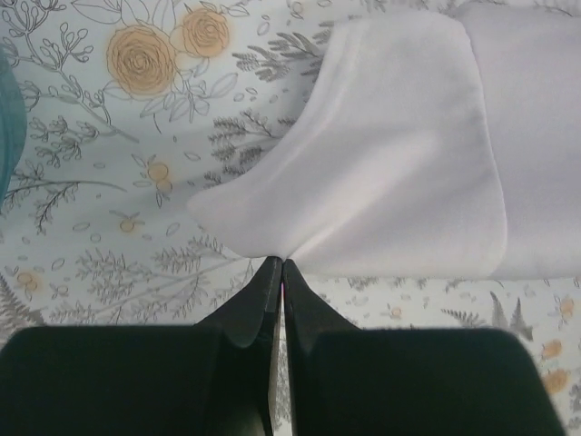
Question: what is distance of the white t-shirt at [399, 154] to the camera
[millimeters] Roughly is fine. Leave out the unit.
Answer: 222

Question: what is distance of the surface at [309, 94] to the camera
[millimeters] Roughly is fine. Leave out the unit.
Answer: 225

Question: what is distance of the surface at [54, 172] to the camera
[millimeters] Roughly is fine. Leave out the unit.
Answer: 219

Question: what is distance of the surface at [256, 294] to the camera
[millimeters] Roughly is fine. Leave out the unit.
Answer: 100

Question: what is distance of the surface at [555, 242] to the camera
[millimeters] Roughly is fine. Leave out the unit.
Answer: 240

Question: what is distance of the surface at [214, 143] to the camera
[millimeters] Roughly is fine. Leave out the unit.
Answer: 227

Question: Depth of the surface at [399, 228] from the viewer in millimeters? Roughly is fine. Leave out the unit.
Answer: 216

